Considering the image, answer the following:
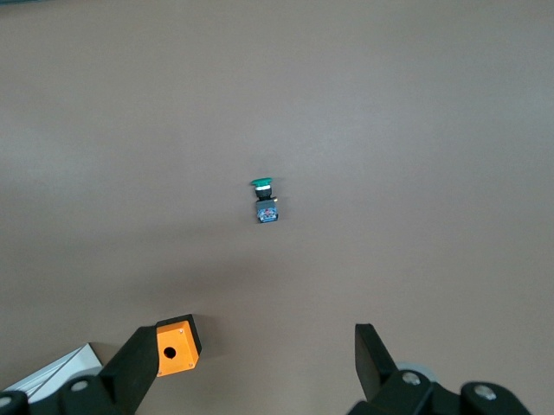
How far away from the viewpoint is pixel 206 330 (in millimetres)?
661

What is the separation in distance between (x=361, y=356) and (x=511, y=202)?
2.103 feet

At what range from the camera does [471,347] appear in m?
0.665

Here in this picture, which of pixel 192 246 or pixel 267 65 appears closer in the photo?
pixel 267 65

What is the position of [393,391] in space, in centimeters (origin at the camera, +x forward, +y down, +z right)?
(9.9, 5.4, 3.4)

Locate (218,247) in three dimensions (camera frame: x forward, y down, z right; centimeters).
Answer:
(64.0, 7.4, -11.5)

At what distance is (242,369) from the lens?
0.671 metres

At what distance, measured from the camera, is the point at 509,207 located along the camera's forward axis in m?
0.630

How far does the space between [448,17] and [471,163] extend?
26.4cm

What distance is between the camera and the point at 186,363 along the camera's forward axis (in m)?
0.605

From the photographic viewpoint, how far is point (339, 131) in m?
0.613

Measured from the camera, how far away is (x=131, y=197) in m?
0.628

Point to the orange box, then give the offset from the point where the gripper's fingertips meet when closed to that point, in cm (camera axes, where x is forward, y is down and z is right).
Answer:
[177,347], offset (43.7, 19.0, -17.2)

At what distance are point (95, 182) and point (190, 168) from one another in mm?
183

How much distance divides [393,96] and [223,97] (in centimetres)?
30.8

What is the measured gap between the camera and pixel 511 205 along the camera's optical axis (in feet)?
2.066
